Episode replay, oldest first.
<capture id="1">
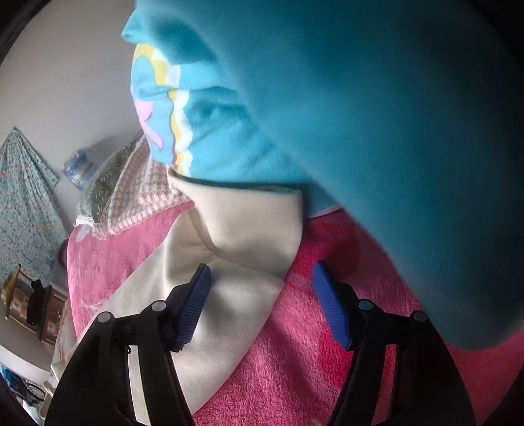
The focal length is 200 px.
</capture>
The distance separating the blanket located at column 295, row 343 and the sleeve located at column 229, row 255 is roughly 2.7 inches.
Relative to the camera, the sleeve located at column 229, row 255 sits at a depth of 4.9 inches.
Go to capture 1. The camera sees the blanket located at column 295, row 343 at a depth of 4.0 inches.
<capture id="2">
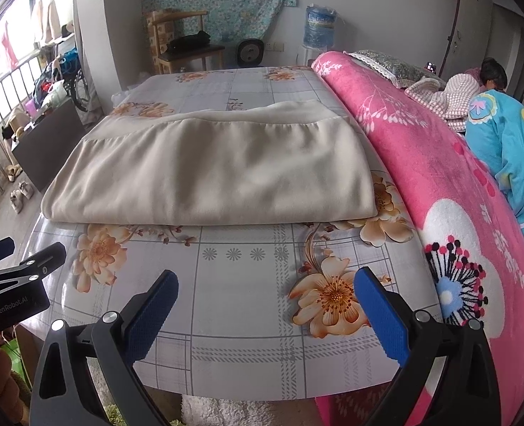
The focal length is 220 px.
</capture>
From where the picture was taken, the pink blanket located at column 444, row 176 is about 9.5 inches away.
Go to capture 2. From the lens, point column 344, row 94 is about 18.4 inches away.
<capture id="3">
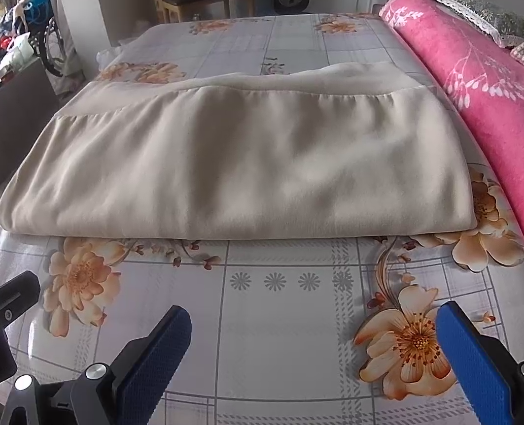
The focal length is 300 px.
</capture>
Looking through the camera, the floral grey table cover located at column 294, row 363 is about 6.9 inches away.
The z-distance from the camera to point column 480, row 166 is 9.3 inches.
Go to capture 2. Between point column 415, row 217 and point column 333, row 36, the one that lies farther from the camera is point column 333, row 36.
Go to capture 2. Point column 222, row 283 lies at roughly 7.8 inches from the camera.
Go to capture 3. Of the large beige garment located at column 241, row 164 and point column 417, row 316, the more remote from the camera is the large beige garment located at column 241, row 164.
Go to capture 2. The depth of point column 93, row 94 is 47.4 inches.
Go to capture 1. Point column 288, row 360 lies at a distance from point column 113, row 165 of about 17.3 inches.
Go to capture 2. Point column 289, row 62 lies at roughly 63.8 inches from the camera.
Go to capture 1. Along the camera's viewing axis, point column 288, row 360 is 3.8 inches out.
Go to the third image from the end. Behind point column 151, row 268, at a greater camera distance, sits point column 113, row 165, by 6.2 inches.
